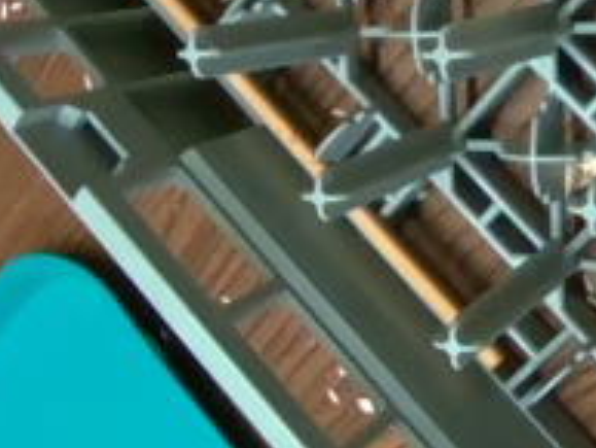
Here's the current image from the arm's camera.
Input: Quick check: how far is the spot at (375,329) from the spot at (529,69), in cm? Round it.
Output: 10cm.
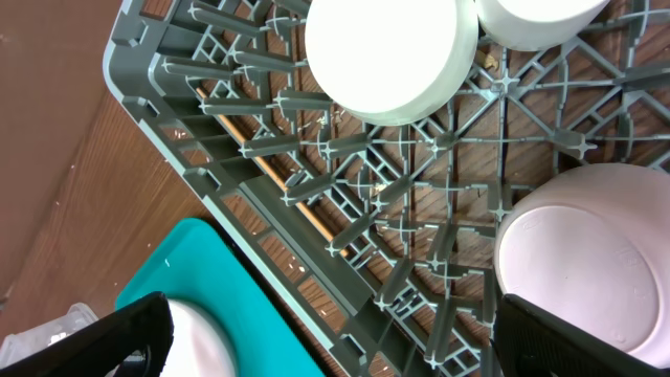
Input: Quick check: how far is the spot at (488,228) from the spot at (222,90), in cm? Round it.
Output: 30cm.
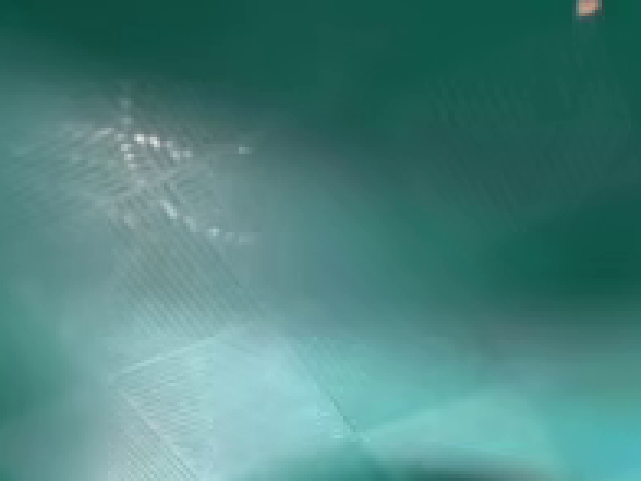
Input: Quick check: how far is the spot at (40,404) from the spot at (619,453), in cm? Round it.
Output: 4cm.
